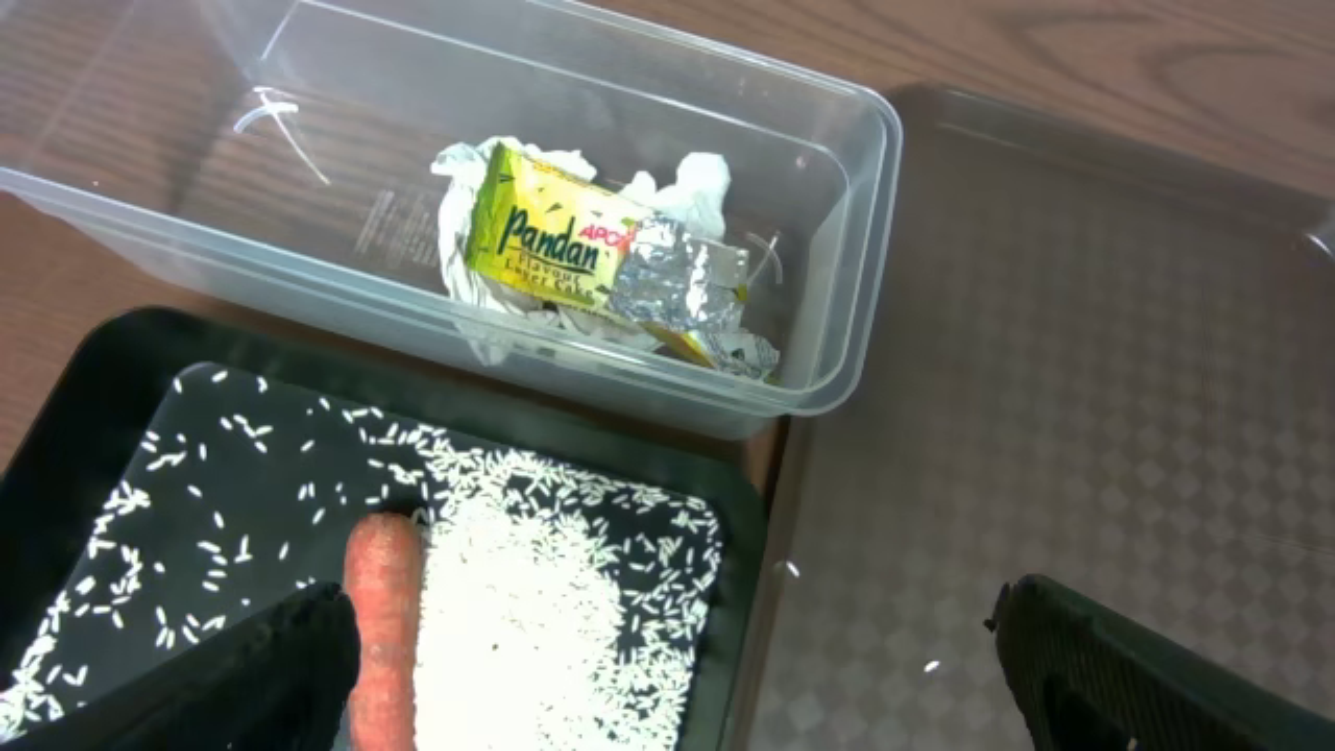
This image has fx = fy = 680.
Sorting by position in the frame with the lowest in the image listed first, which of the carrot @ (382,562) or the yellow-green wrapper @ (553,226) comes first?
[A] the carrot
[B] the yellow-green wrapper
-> [A]
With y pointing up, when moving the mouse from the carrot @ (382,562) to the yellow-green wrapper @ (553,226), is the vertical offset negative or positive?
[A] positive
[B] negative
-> [A]
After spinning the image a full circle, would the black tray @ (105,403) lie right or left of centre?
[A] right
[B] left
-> [B]
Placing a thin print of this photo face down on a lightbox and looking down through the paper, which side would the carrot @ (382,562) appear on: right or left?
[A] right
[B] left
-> [A]
